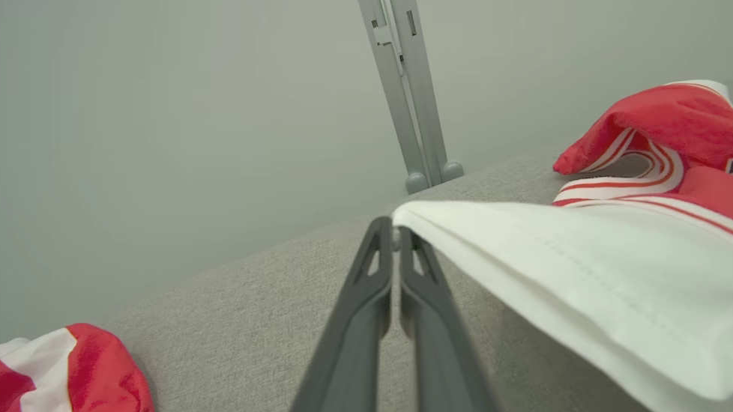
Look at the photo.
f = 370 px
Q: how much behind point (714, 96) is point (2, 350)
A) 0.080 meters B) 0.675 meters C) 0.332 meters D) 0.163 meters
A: A
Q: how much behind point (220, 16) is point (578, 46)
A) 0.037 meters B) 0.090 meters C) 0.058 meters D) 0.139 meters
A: B
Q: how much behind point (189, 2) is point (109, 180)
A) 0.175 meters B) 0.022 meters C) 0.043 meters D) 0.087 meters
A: D
